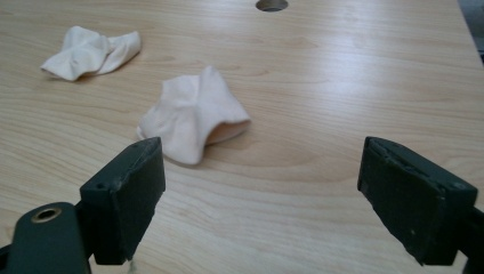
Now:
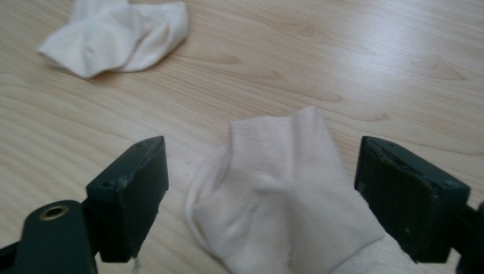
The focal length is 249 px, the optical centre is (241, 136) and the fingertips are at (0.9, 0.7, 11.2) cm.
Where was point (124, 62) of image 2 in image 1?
[98, 68]
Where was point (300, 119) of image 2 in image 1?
[203, 74]
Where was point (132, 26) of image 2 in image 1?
[103, 47]
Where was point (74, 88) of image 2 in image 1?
[66, 87]
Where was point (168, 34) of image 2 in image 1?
[125, 49]
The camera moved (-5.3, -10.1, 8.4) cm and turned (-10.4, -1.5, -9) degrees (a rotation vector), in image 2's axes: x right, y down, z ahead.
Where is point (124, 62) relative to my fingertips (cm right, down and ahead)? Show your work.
Match in image 1: (98, 68)
Lens distortion: small
With the camera's turn undone = (98, 68) rotated by (10.4, 1.5, 9) degrees = (113, -5)
Shift in y = -5 - 62 = -67 px
Pixels from centre = -5 - 136 = -141 px
Depth = (focal length * move down - pixels from centre * move ahead) / shift = (249 * (-10.1) - (-141) * 8.4) / (-67) = (-2514.9 - (-1184.4)) / (-67) = -1330.5 / (-67) = 19.9 cm
Right of the camera = (x - centre x) * depth / focal length = (124 - 241) * 19.9 / 249 = -9.4 cm
Down from the camera = (y - centre y) * depth / focal length = (62 - 136) * 19.9 / 249 = -5.9 cm
From the fingertips = (right, down, depth) - fingertips = (-9.4, -5.9, 19.9) - (0.9, 0.7, 11.2) = (-10.3, -6.6, 8.7) cm
Between the fingers? no
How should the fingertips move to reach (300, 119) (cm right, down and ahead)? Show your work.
Match in image 1: (203, 74)
Lens distortion: small
With the camera's turn undone = (203, 74) rotated by (10.4, 1.5, 9) degrees = (222, 18)
Shift in y = 18 - 119 = -101 px
Pixels from centre = 18 - 136 = -118 px
Depth = (focal length * move down - pixels from centre * move ahead) / shift = (249 * (-10.1) - (-118) * 8.4) / (-101) = (-2514.9 - (-991.2)) / (-101) = -1523.7 / (-101) = 15.1 cm
Right of the camera = (x - centre x) * depth / focal length = (300 - 241) * 15.1 / 249 = 3.6 cm
Down from the camera = (y - centre y) * depth / focal length = (119 - 136) * 15.1 / 249 = -1.0 cm
From the fingertips = (right, down, depth) - fingertips = (3.6, -1.0, 15.1) - (0.9, 0.7, 11.2) = (2.7, -1.7, 3.9) cm
Between the fingers? no
